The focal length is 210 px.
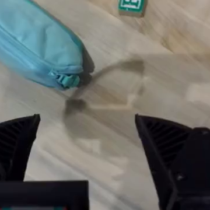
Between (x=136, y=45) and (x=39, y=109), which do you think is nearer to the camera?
(x=136, y=45)

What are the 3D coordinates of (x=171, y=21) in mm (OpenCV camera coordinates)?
(87, -110, 288)

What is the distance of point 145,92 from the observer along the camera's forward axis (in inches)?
12.13

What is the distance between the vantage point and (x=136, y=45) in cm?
29.7

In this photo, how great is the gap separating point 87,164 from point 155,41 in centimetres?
20.7

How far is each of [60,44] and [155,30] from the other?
13.1cm

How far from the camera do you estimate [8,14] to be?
22.8 centimetres

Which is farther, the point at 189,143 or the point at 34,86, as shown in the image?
the point at 34,86

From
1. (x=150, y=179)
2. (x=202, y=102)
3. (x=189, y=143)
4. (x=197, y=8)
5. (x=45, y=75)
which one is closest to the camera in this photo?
(x=189, y=143)

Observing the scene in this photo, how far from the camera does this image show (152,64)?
30.0 centimetres

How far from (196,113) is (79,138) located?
0.171m

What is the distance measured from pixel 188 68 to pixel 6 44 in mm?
231

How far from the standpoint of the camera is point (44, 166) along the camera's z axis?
13.48 inches

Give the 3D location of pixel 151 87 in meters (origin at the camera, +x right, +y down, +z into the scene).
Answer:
(0.065, -0.024, 0.306)

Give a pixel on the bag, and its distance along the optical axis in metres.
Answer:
[13, 29], 0.224 metres

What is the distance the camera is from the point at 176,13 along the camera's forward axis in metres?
0.286

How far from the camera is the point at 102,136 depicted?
1.067ft

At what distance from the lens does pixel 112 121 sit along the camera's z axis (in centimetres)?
32.0
